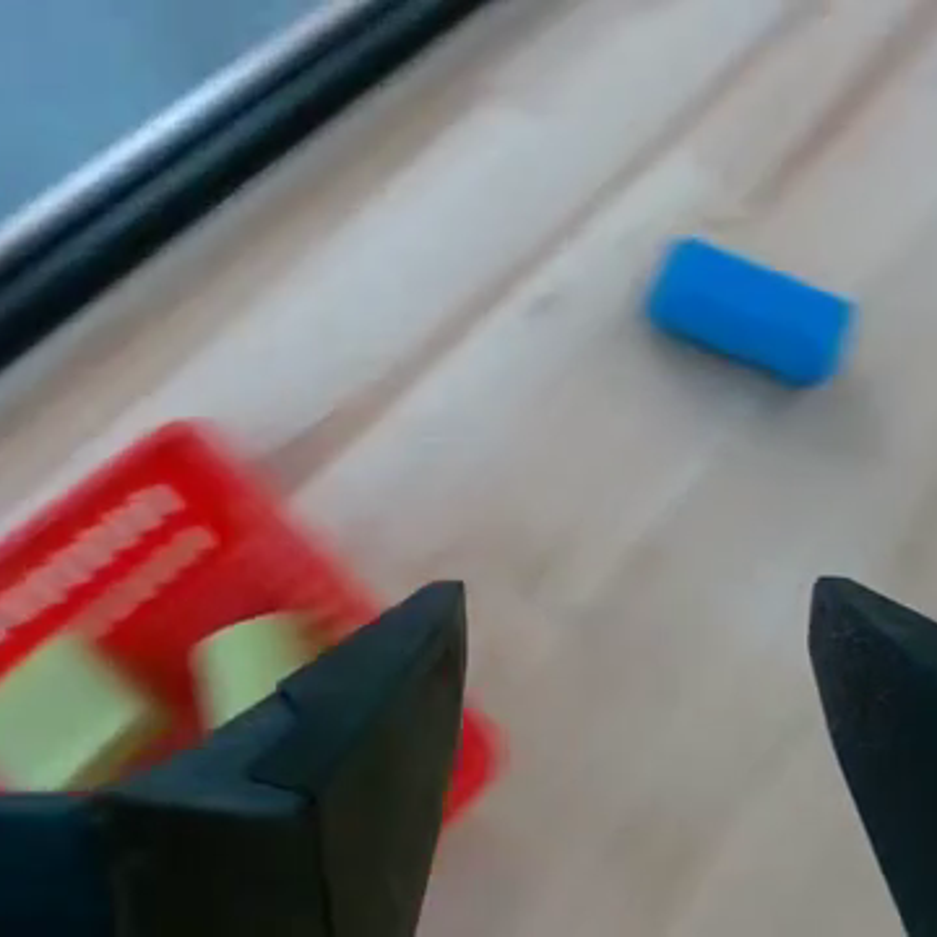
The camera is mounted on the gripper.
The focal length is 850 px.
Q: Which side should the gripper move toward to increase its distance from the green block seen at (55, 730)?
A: Right
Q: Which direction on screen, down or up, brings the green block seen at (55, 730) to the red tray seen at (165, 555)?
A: Up
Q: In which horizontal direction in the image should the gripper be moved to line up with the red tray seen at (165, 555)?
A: Left
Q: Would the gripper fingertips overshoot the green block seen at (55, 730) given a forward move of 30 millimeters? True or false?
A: False
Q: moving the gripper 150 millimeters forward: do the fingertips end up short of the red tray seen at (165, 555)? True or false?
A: False
